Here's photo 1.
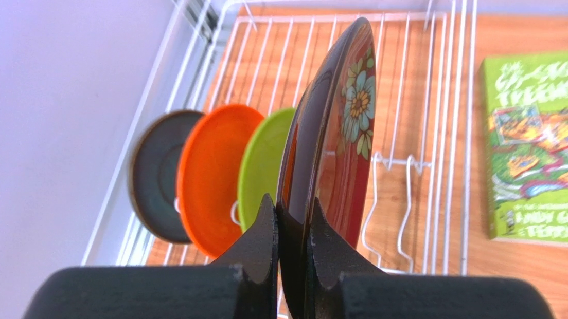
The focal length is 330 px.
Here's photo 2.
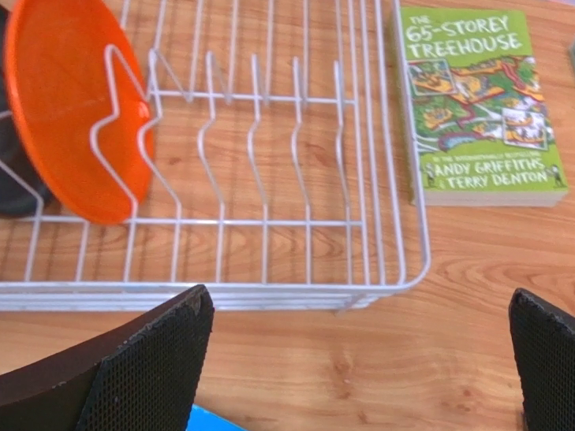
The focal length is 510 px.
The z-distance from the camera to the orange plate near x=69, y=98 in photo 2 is 33 centimetres.
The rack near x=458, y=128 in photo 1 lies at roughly 36 centimetres from the camera.
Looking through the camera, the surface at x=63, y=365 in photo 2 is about 9 centimetres away.
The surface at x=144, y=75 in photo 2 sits 45 centimetres from the camera.
